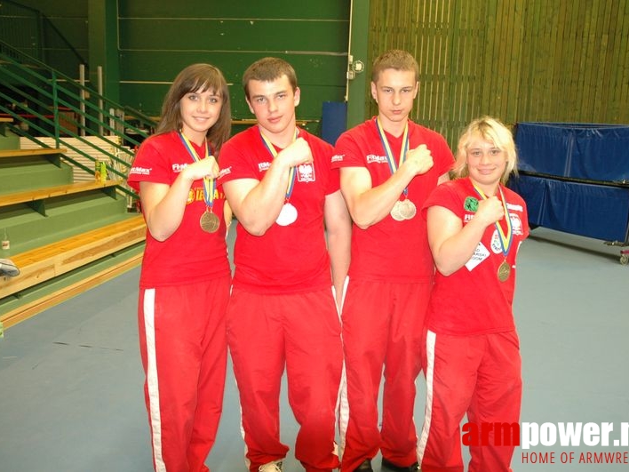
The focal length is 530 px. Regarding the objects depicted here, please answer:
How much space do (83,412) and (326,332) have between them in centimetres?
177

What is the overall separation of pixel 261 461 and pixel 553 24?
1092 cm

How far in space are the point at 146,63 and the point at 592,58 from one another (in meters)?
9.20

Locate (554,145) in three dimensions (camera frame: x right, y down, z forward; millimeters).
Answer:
(3877, -1462, 8497)

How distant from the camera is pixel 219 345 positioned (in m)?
2.35

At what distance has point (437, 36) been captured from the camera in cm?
1079

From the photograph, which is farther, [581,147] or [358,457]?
[581,147]

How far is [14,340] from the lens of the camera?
4.16 metres

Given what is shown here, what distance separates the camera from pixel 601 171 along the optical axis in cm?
767

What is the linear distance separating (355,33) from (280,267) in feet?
30.8

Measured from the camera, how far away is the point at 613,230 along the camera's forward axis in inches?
292

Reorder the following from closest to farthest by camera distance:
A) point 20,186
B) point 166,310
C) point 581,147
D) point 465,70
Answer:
point 166,310 → point 20,186 → point 581,147 → point 465,70

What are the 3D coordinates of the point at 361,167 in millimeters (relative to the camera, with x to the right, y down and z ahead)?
(200, -294, 2273)

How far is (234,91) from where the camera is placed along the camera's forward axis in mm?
11175

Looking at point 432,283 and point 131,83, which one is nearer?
point 432,283

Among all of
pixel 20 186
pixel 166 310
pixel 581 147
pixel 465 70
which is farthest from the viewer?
pixel 465 70

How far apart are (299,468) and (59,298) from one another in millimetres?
3447

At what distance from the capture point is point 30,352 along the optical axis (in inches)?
156

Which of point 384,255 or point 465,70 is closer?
point 384,255

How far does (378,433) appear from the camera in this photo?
255cm

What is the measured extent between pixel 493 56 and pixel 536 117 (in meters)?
1.53

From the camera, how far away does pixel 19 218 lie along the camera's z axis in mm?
5709

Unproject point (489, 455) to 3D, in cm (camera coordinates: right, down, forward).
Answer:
(72, 91, 218)
